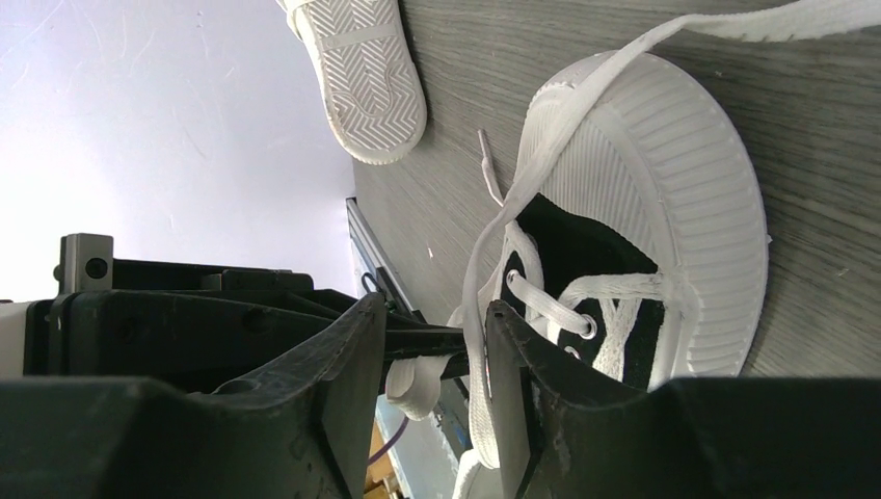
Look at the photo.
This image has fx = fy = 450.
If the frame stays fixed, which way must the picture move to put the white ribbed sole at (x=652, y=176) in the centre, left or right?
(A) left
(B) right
A

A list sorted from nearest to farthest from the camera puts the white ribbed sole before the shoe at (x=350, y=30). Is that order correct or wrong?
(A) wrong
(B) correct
B

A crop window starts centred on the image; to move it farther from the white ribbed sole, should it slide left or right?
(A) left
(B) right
A

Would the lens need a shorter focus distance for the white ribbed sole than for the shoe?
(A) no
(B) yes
B

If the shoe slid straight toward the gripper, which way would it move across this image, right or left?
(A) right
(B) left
A

